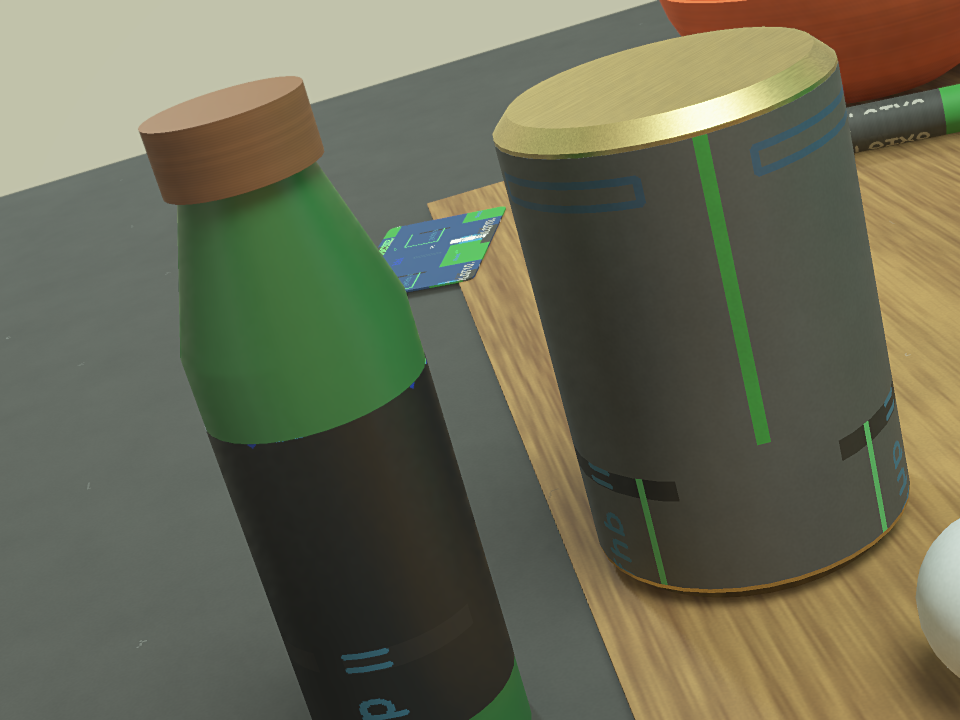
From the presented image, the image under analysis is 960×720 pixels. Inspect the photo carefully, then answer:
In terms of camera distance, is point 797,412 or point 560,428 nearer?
point 797,412

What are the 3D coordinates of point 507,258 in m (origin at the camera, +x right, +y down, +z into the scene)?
(0.011, -0.040, 0.582)

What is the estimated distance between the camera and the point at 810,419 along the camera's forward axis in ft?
1.010

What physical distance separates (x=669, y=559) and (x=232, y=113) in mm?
141

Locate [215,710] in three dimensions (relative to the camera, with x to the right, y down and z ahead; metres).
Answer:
(-0.061, 0.081, 0.344)

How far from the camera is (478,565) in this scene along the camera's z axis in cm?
29.0

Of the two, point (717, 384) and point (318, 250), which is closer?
point (318, 250)

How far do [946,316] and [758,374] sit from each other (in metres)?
0.152

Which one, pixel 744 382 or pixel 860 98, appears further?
pixel 860 98

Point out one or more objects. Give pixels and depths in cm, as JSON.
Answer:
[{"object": "card", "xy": [440, 248], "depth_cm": 61.3}, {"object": "bottle", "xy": [326, 420], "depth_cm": 26.1}]

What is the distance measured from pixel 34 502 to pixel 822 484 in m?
0.278

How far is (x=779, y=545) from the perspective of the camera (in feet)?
1.038

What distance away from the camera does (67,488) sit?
19.24 inches

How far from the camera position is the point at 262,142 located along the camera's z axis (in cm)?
25.1

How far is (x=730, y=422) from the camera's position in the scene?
0.305 metres

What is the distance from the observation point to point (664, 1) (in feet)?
2.158

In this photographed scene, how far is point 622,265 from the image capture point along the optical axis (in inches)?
11.68

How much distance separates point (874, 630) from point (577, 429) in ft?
0.251
